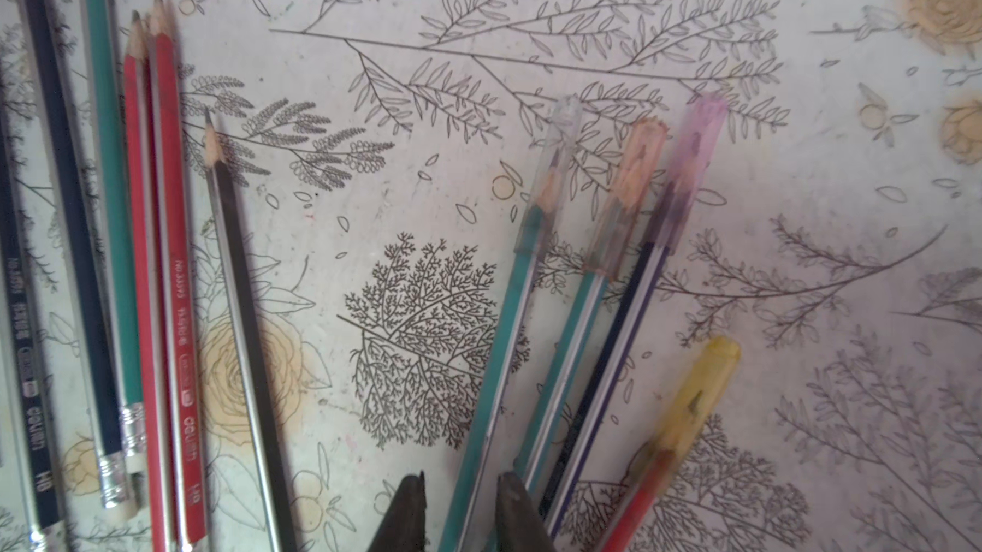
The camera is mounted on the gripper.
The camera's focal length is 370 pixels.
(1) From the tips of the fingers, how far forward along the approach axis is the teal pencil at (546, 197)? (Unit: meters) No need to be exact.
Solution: ~0.05 meters
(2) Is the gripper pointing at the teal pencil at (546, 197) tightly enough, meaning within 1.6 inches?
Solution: no
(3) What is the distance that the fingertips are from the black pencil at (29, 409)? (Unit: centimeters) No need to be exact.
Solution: ~14 centimeters
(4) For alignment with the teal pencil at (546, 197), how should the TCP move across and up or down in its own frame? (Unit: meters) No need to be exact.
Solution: right 0.03 meters, then up 0.06 meters
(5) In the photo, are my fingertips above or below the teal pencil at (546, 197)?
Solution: below
